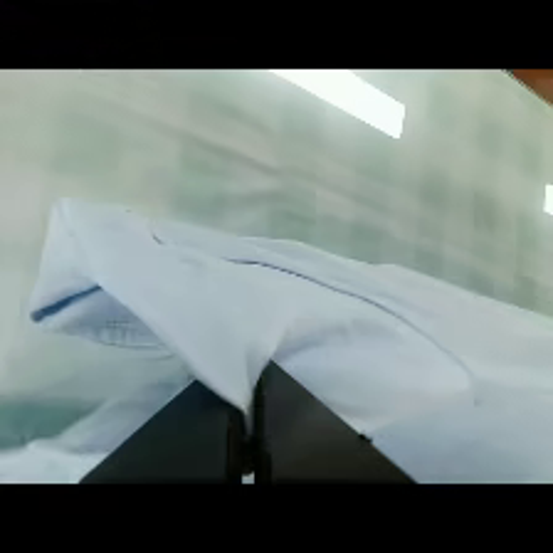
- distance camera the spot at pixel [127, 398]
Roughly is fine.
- Roughly 35 cm.
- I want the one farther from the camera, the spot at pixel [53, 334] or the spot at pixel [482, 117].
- It would be the spot at pixel [482, 117].
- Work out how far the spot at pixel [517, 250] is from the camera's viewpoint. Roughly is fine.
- 60 cm, roughly.
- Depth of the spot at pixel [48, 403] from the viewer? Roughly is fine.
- About 32 cm from the camera.
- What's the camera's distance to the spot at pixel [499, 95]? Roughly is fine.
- Estimated at 61 cm.
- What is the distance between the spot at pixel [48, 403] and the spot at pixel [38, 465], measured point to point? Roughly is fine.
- Estimated: 3 cm.
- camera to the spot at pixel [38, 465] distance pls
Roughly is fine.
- Depth: 31 cm.
